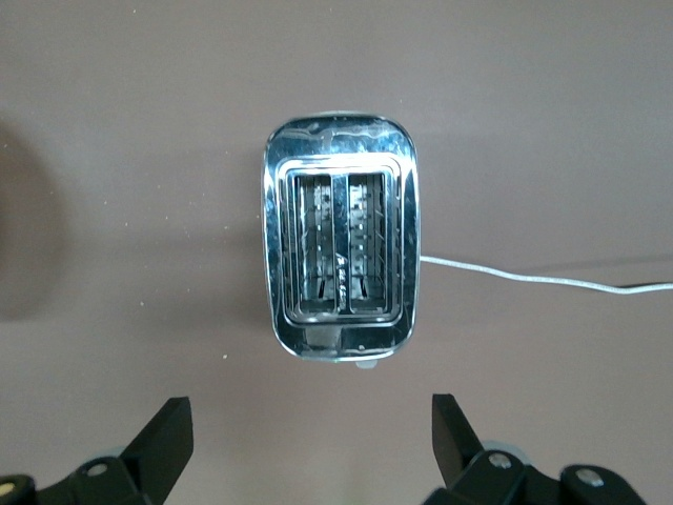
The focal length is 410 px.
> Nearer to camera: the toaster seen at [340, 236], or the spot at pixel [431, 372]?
toaster seen at [340, 236]
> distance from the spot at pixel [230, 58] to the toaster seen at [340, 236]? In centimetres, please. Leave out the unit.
31.8
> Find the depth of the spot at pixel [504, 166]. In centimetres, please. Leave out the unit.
56.3
